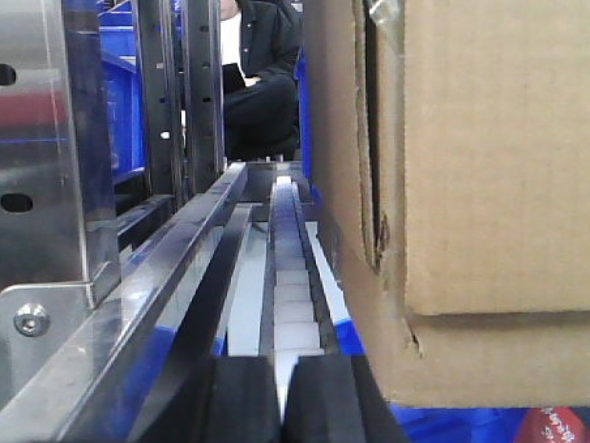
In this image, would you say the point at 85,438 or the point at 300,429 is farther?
the point at 85,438

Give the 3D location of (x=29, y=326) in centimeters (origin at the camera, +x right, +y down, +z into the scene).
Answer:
(-11.2, 4.4, 27.1)

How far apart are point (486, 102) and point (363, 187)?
0.067 m

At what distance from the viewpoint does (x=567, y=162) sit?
21.9 cm

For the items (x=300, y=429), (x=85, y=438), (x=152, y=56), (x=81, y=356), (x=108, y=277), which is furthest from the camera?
(x=152, y=56)

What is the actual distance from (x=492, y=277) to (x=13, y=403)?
0.162 metres

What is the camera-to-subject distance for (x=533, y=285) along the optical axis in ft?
0.744

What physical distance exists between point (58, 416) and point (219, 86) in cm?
92.2

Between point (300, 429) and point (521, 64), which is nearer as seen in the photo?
point (300, 429)

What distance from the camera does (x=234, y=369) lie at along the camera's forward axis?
0.304 feet

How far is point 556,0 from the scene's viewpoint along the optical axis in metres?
0.205

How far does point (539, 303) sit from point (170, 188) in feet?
2.381

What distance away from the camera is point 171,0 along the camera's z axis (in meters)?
0.935

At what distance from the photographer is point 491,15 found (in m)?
0.205

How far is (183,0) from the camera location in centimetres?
98.1

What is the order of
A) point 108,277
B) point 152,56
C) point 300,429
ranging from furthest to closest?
point 152,56 → point 108,277 → point 300,429

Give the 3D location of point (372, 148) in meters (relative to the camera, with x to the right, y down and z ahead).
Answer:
(0.030, -0.028, 0.248)

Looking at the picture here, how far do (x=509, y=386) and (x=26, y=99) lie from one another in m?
0.213

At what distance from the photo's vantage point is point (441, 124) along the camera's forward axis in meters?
0.213

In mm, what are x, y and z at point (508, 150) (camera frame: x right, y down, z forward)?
(70, -23, 216)

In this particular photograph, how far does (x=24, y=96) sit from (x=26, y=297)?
0.083 meters

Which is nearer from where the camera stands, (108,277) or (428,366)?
(428,366)

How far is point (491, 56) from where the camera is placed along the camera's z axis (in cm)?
20.9
